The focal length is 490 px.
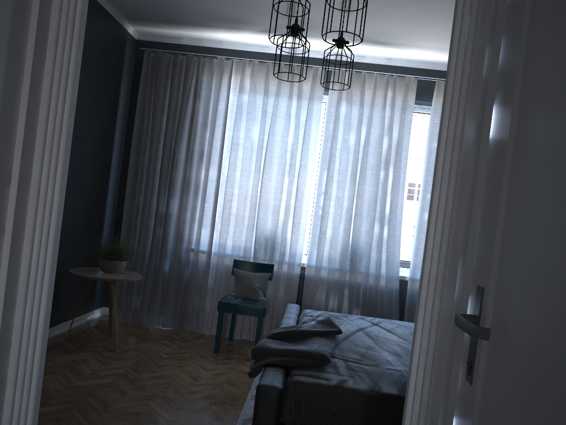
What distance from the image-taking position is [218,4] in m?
4.18

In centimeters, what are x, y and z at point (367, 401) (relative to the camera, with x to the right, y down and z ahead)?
(37, 79, 214)

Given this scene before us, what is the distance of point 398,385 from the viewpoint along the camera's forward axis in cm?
223

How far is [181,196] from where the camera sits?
16.2 feet

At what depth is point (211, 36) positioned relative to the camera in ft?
16.3

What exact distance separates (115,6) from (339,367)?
389cm

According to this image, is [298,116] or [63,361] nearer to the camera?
[63,361]

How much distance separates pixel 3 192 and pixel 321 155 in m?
3.87

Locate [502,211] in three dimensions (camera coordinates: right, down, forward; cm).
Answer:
(45, -2, 101)

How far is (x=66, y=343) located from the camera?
4.07m

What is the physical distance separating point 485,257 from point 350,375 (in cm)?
139

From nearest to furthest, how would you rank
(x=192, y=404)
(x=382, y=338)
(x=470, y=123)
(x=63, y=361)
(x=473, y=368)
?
(x=473, y=368)
(x=470, y=123)
(x=382, y=338)
(x=192, y=404)
(x=63, y=361)

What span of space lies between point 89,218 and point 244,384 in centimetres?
224

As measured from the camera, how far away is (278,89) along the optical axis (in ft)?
15.9

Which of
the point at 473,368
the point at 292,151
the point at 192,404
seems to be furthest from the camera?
the point at 292,151

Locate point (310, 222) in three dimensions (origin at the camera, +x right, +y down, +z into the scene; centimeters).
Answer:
(30, 2, 529)

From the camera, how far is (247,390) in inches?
139

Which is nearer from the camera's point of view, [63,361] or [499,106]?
[499,106]

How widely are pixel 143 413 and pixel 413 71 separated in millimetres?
4027

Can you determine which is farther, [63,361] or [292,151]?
[292,151]

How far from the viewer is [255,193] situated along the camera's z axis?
4.86 meters

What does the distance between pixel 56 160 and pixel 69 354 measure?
300cm

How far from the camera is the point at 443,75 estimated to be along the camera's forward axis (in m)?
4.99
